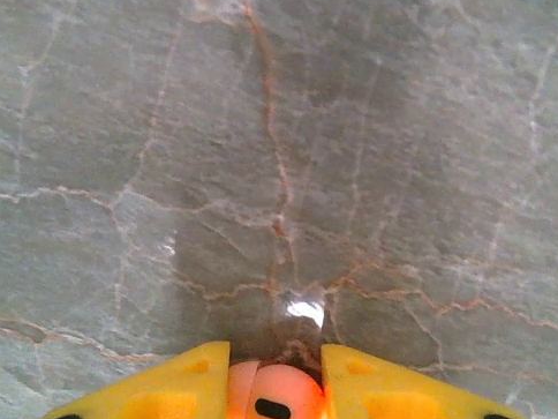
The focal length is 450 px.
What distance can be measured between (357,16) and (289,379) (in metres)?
0.07

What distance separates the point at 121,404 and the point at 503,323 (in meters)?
0.07

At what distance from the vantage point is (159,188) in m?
0.08

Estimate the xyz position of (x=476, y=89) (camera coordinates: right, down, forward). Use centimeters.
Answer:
(3.1, -1.9, 7.0)

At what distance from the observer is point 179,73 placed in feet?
0.24

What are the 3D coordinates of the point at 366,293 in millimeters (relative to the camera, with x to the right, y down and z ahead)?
(17, 16, 87)

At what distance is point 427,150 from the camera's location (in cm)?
7.5

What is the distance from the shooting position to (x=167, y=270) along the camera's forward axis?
3.50 inches

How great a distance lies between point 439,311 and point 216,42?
63mm

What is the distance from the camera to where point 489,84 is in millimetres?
70

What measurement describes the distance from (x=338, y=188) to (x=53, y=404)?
0.280ft

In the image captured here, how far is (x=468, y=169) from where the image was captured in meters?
0.07

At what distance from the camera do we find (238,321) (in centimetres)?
9.2

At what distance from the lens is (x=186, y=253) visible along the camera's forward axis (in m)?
0.09

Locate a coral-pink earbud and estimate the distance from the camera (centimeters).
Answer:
(278,409), 8.5 centimeters
